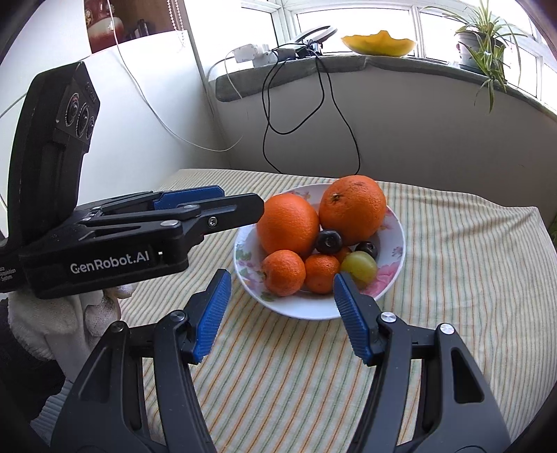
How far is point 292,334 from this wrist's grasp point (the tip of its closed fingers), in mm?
77

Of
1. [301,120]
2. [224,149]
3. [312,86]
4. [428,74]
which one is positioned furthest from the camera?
[224,149]

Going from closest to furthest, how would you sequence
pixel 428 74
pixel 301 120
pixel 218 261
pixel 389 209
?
pixel 389 209 < pixel 218 261 < pixel 428 74 < pixel 301 120

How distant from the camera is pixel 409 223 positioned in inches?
9.25

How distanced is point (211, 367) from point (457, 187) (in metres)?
0.619

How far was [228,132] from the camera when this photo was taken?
60.7cm

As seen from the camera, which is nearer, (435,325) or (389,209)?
(435,325)

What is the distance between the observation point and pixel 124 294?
10.2cm

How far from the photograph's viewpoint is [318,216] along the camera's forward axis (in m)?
0.214

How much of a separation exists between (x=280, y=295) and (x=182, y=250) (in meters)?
0.116

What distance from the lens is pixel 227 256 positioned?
25.9 cm

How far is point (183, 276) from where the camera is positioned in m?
0.246

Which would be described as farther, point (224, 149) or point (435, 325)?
point (224, 149)

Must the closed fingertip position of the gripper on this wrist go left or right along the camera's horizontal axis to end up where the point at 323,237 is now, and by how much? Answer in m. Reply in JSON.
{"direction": "right", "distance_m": 0.036}

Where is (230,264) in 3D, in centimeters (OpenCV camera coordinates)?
(-6.0, 5.3, 24.9)

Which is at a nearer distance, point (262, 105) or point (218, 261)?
point (218, 261)

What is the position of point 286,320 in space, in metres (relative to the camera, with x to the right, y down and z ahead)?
(0.006, 0.092, 0.182)

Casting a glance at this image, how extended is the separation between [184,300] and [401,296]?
0.231 metres

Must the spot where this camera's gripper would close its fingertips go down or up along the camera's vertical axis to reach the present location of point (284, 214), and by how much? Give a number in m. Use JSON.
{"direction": "up", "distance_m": 0.042}

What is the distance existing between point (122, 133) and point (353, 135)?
1.783 ft

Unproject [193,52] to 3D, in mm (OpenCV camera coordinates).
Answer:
(-258, -496, 447)

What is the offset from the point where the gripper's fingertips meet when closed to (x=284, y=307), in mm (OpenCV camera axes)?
(2, 35, 36)

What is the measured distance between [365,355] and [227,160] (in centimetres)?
71.6

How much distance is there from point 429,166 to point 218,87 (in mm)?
600

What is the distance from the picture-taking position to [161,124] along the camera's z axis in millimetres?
444

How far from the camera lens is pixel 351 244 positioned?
20.0cm

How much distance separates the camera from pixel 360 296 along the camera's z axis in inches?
3.49
